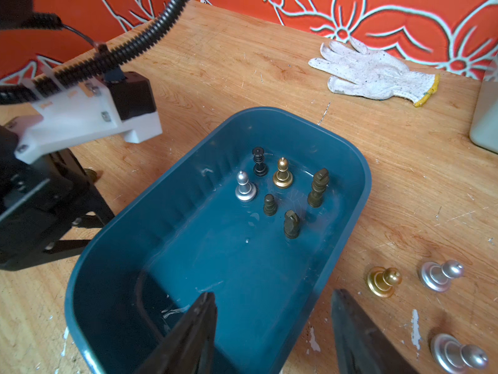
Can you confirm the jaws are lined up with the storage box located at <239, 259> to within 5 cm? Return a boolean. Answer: False
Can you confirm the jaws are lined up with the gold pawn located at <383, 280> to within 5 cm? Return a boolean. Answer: False
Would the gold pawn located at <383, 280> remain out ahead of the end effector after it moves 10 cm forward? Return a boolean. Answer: False
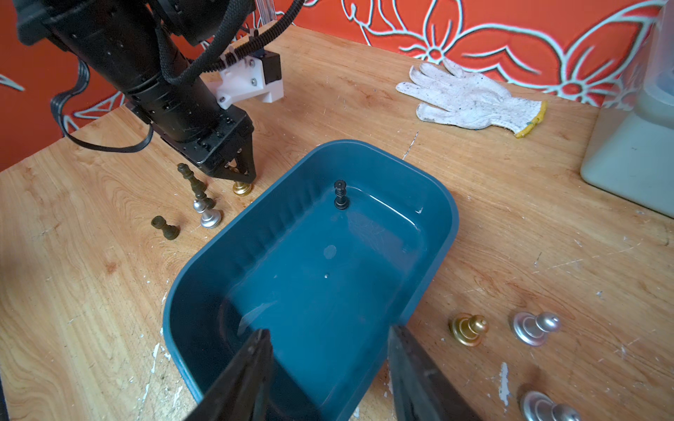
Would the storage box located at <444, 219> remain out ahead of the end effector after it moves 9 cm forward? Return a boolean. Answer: True
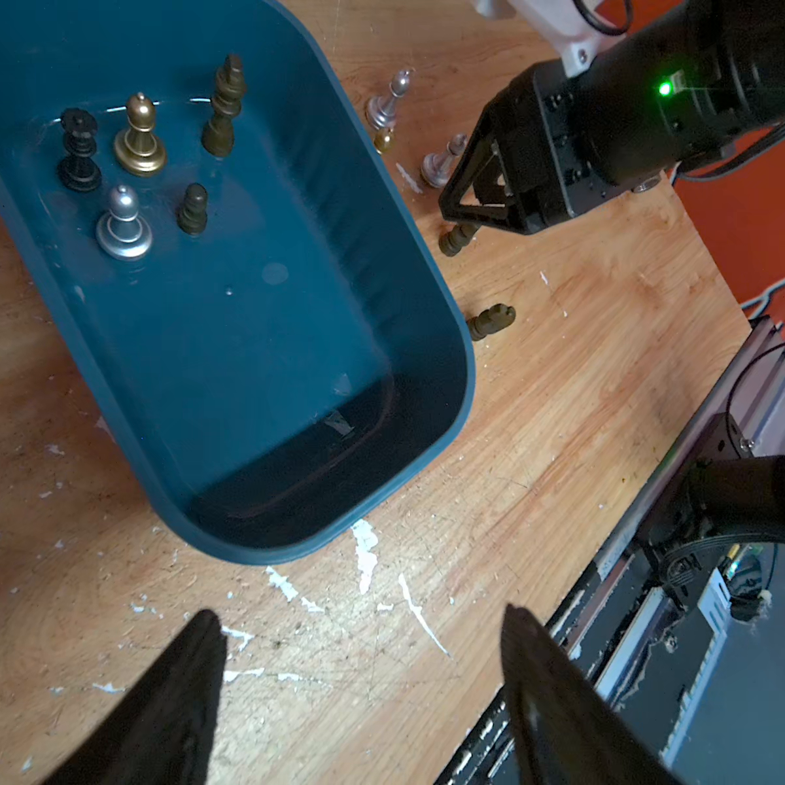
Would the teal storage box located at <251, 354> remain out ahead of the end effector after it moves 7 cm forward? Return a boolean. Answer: True
